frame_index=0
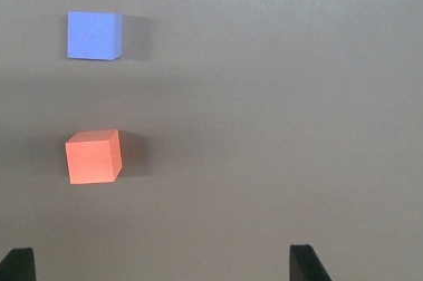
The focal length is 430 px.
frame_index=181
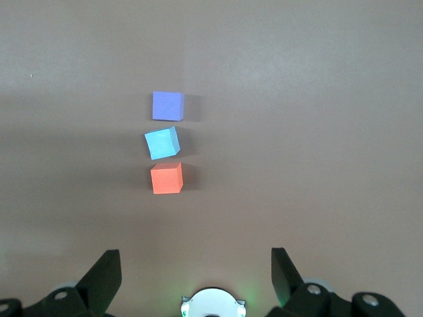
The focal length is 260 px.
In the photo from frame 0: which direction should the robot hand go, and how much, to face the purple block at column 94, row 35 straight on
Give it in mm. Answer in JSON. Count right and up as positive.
{"right_mm": -110, "up_mm": 93}
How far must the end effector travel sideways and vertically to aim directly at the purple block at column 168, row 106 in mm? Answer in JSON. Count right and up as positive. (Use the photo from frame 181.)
{"right_mm": -82, "up_mm": 128}
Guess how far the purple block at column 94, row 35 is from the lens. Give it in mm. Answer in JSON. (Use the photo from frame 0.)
{"value_mm": 555}
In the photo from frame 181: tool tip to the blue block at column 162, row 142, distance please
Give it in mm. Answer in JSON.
{"value_mm": 433}
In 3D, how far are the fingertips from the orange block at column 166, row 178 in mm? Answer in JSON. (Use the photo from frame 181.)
{"value_mm": 445}
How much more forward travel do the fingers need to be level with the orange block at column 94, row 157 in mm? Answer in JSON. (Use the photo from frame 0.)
{"value_mm": 424}
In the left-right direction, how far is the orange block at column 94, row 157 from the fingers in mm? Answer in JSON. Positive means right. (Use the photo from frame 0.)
{"right_mm": -118}
